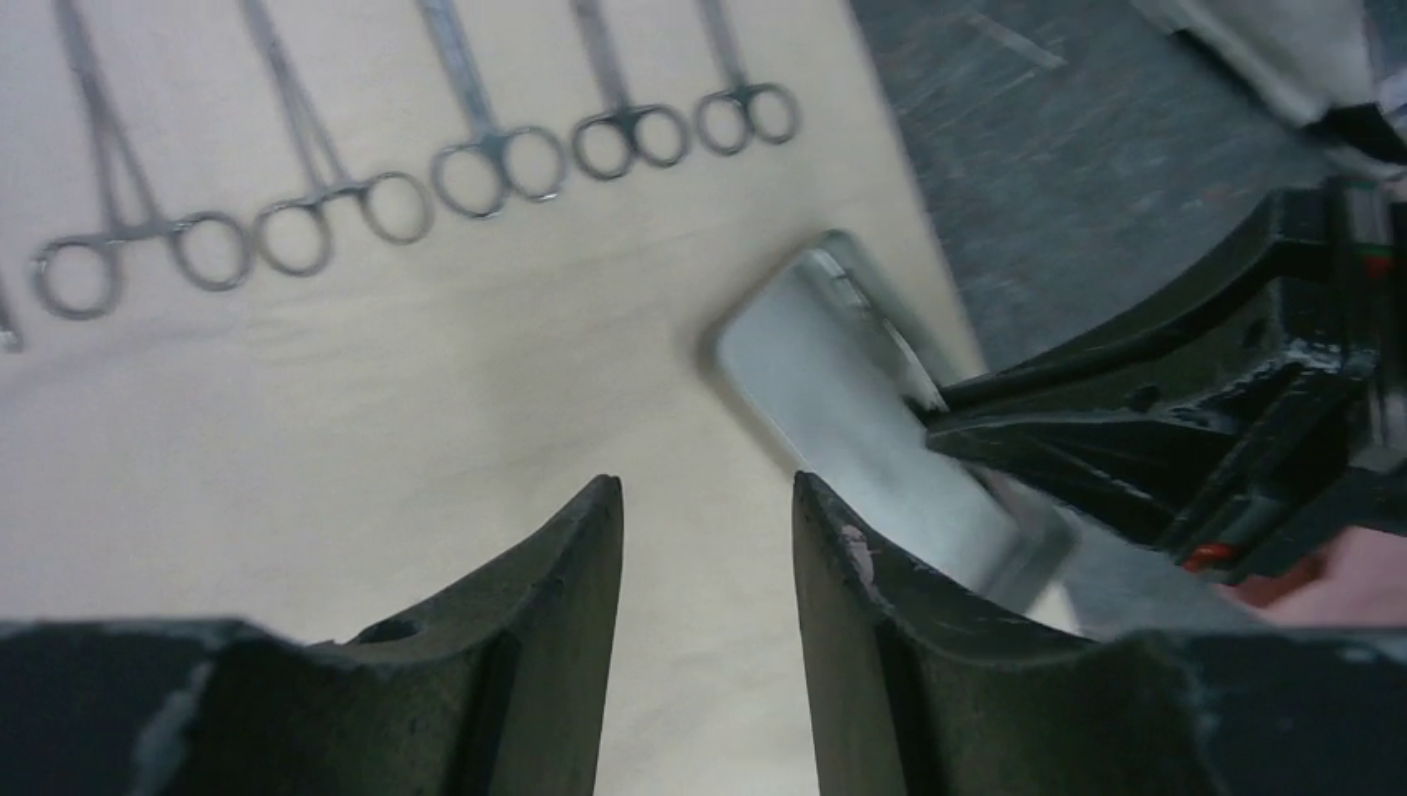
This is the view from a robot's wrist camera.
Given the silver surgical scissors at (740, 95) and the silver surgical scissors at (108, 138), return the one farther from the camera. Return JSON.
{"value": "silver surgical scissors at (740, 95)"}

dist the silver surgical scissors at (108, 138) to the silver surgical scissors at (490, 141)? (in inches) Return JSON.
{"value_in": 5.0}

